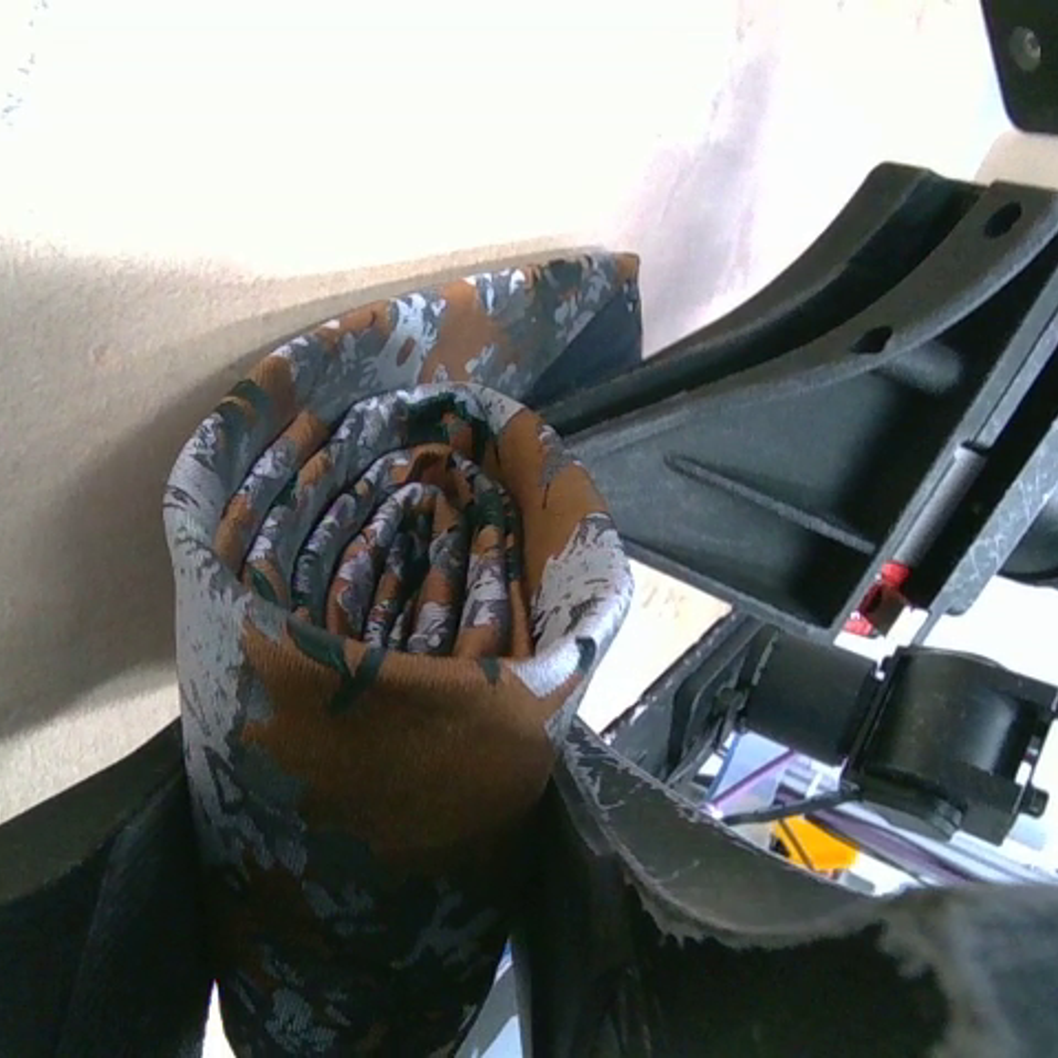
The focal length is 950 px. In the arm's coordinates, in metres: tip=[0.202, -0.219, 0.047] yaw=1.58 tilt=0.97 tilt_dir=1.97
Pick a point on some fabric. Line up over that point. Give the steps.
Fabric: at (400, 563)
Going straight down, the gripper lands at: (208, 609)
Offset right in the image: about 0.004 m
Offset up in the image: about 0.022 m
Image right, in the arm's axes = (cos(yaw), sin(yaw)) = (cos(1.58), sin(1.58)) = (-0.009, 1.000)
Image up, in the arm's axes = (-sin(yaw), cos(yaw)) = (-1.000, -0.009)
Move = offset right * image right + offset up * image up = 0.004 * (-0.009, 1.000) + 0.022 * (-1.000, -0.009) = (-0.022, 0.004) m
New position = tip + move = (0.202, -0.219) + (-0.022, 0.004) = (0.180, -0.215) m
Distance to move = sqrt((-0.022)^2 + 0.004^2) = 0.022 m
Lined up before moving (within 0.02 m)? 0.022 >= 0.02, so no
